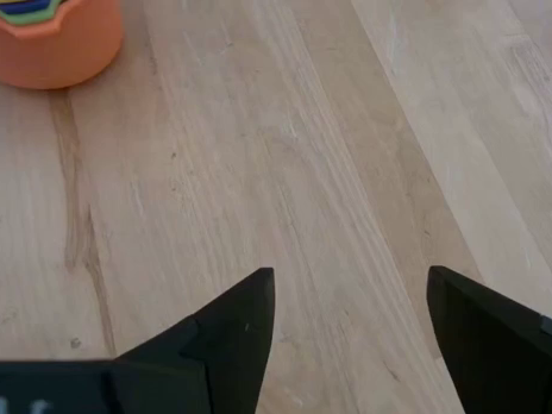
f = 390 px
Query: how to center the jaws on the orange bowl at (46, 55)? left or right, up or down, how much
Options: 12.8 cm left and 6.3 cm down | 12.8 cm left and 6.3 cm up | 12.8 cm right and 6.3 cm up | 12.8 cm right and 6.3 cm down
Result: 12.8 cm left and 6.3 cm up
Query: How far into the scene is the orange bowl, counting from the camera?
Options: 3.9 cm | 8.0 cm | 16.7 cm | 34.7 cm
Result: 16.7 cm
